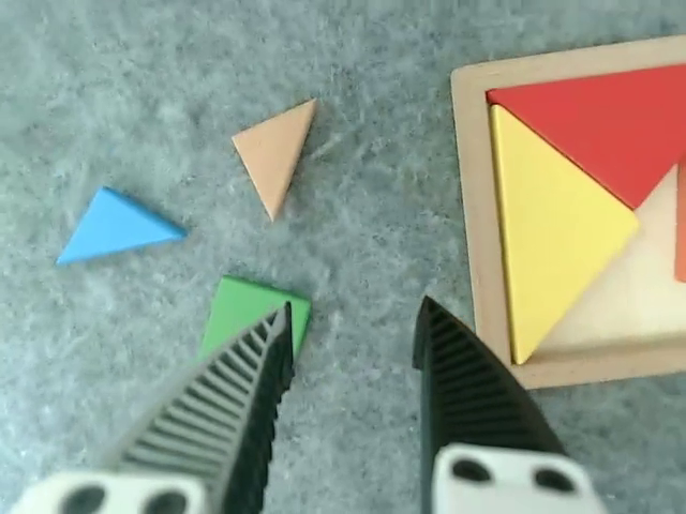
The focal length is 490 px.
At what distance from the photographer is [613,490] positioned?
7.61 inches

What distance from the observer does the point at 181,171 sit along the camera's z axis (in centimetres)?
18.0

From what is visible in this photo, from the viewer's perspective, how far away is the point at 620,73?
166mm

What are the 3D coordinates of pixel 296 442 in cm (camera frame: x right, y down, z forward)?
(-1.4, 7.5, 19.1)

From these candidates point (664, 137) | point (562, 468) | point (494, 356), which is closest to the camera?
point (562, 468)

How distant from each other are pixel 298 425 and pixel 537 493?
0.430ft

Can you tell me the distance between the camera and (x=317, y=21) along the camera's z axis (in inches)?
6.91

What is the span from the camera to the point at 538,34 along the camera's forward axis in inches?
6.83

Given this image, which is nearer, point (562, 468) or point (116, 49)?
point (562, 468)

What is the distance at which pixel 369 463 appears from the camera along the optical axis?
0.19m

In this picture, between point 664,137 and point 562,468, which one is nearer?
point 562,468

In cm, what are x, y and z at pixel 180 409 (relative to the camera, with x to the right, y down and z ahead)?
(-2.7, 2.9, 8.9)

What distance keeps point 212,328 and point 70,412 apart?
0.07m

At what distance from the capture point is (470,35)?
0.571 ft

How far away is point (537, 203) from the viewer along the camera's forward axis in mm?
170

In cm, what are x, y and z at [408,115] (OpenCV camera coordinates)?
(2.8, -5.0, 17.7)

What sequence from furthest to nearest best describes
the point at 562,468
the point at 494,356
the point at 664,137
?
1. the point at 664,137
2. the point at 494,356
3. the point at 562,468

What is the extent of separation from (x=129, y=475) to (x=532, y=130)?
0.16 m

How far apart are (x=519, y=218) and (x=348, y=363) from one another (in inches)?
3.21

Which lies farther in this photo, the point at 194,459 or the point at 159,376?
the point at 159,376

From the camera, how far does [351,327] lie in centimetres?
18.4

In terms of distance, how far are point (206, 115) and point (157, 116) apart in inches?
0.71

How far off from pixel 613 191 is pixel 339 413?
127mm
